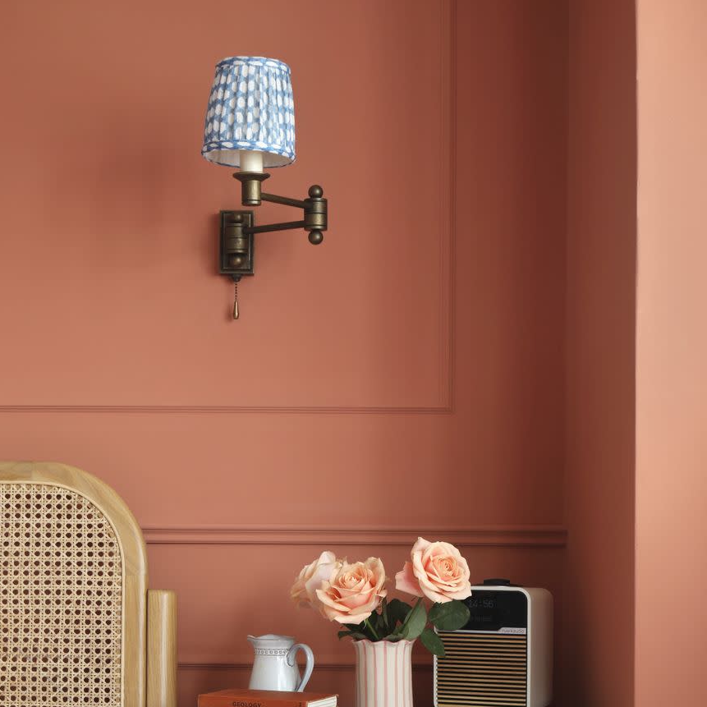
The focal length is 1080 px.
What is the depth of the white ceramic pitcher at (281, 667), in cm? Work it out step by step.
Edge pixels: (252, 663), (314, 663)
Physical size: about 10.9 cm
Size in the image = 314 - 252 = 62 px
Depth = focal length * physical size / size in the image = 1080 * 10.9 / 62 = 189.9 cm
